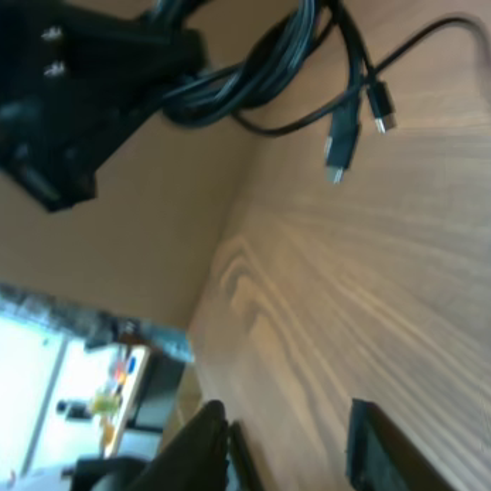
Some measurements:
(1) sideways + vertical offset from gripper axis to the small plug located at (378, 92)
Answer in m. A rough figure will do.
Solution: 0.04 m to the right, then 0.05 m up
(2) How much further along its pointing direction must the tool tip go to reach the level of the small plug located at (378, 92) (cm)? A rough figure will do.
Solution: 14 cm
